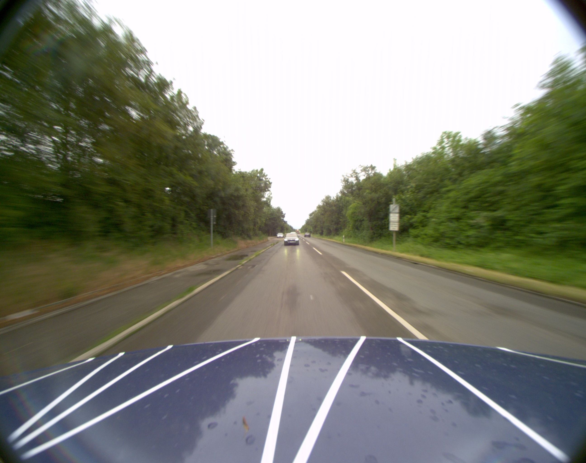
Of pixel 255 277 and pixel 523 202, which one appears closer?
pixel 255 277

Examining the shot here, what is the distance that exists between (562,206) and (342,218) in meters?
34.9

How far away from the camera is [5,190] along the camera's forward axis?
5270mm

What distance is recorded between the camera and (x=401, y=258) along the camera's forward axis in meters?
11.8

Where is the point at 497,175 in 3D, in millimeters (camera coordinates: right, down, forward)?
(11608, -3319, 11752)

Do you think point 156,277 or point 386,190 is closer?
point 156,277

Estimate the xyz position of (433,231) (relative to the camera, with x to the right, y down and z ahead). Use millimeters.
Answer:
(9562, -181, 14130)

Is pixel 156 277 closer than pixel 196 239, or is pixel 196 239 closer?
pixel 156 277

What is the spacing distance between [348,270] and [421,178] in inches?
523

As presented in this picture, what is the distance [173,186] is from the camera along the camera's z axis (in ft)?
34.2

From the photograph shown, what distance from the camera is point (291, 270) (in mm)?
8808

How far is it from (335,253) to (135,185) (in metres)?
12.4

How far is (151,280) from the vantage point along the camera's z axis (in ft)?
23.2

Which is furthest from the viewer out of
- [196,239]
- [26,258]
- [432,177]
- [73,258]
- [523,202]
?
[432,177]

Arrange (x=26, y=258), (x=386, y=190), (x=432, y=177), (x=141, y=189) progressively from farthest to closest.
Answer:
(x=386, y=190)
(x=432, y=177)
(x=141, y=189)
(x=26, y=258)

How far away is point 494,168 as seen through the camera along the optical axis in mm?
12237

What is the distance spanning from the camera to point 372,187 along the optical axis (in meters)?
21.7

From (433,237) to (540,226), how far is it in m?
4.92

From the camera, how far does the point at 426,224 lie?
16.5m

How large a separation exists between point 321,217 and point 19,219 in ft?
177

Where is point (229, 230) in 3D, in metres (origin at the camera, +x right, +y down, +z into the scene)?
(-6.81, -0.33, 21.59)

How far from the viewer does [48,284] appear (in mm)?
4647

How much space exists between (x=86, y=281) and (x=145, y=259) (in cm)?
252
